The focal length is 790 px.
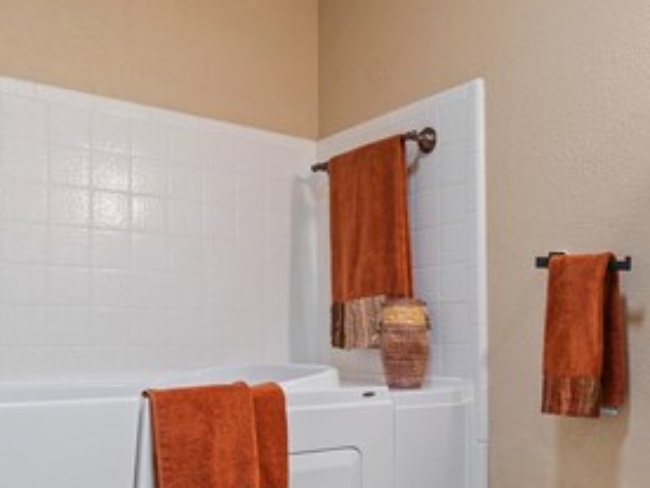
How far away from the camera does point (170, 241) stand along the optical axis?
2.71m

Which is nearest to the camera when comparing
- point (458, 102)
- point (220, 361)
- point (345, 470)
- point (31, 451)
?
point (31, 451)

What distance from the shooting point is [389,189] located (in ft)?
8.08

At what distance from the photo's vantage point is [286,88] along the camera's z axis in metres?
3.03

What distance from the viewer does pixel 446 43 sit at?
2445 millimetres

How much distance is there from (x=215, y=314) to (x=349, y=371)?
1.63 feet

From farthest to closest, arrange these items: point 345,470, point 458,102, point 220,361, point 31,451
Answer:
point 220,361 > point 458,102 > point 345,470 > point 31,451

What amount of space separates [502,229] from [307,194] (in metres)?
1.01

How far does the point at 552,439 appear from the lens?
193cm

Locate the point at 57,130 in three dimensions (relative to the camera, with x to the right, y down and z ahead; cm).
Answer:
(-78, -32, 256)

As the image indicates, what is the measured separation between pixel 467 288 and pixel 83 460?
1.12 meters

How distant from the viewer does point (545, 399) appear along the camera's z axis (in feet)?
5.90

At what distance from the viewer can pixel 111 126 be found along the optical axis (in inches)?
104

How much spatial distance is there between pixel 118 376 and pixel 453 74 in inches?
54.5

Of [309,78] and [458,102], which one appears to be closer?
[458,102]

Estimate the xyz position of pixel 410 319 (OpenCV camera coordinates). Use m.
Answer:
(0.25, 0.22, 2.25)

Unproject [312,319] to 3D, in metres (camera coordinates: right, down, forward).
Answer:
(-0.04, 0.28, 2.89)

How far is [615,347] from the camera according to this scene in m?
1.72

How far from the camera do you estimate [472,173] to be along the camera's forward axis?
2258 mm

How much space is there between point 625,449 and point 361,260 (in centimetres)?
106

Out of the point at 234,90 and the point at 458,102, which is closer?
the point at 458,102

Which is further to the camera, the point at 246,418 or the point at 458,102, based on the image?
the point at 458,102

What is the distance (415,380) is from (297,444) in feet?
1.58
